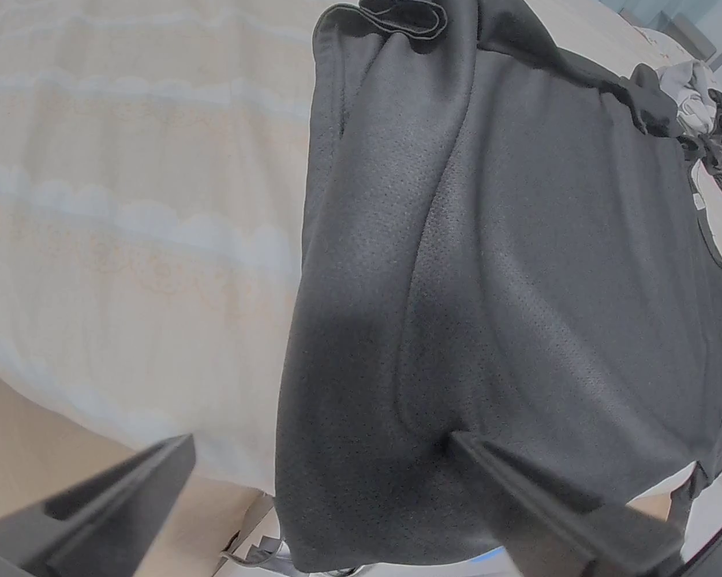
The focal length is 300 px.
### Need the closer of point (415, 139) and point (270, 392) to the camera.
Point (270, 392).

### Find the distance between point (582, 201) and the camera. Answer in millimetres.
153 millimeters.

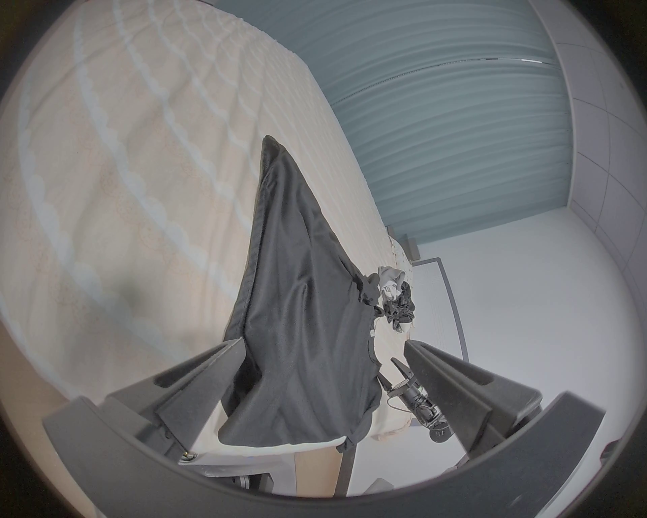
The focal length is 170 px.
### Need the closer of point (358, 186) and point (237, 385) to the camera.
Point (237, 385).

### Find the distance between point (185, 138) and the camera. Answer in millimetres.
131 millimeters.

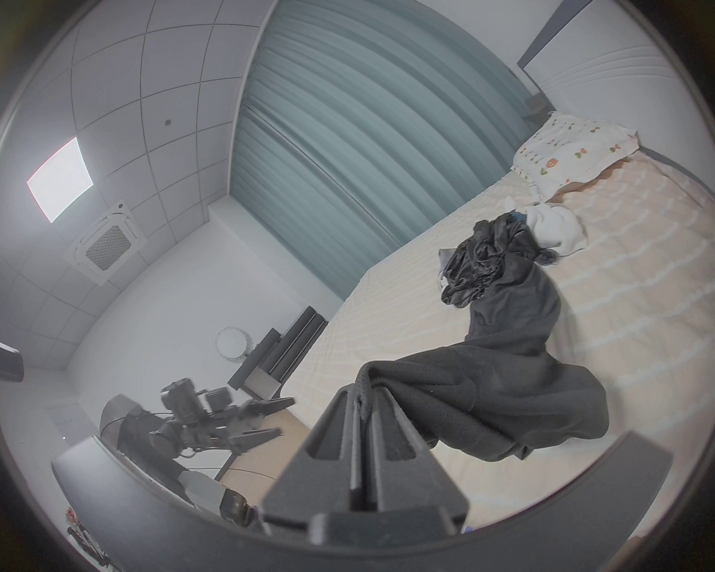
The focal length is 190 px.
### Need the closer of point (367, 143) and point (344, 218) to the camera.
Point (367, 143).

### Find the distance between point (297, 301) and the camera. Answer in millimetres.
3118 millimeters.

